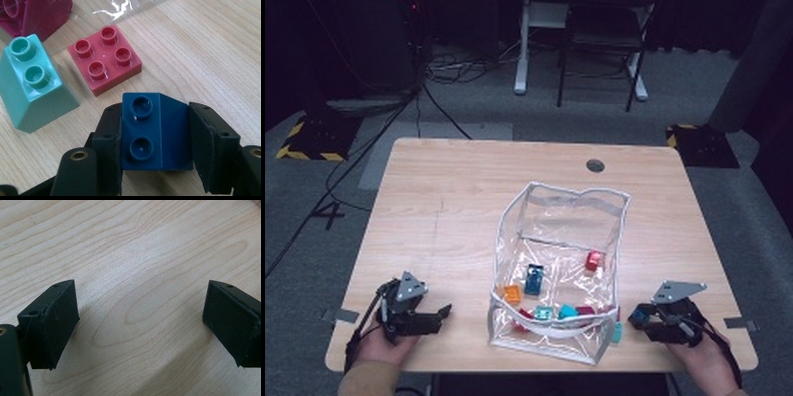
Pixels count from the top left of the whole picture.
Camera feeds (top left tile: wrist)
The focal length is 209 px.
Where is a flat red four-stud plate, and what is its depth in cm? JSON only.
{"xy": [104, 58], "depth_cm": 11.4}
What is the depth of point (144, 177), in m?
0.104
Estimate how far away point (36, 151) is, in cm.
10.8
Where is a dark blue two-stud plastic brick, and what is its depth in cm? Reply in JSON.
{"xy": [155, 135], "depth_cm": 7.9}
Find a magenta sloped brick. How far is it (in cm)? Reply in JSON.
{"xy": [30, 12], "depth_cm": 10.8}
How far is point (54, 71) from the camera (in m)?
0.091
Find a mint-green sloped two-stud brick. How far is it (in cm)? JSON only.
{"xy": [34, 85], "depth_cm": 8.6}
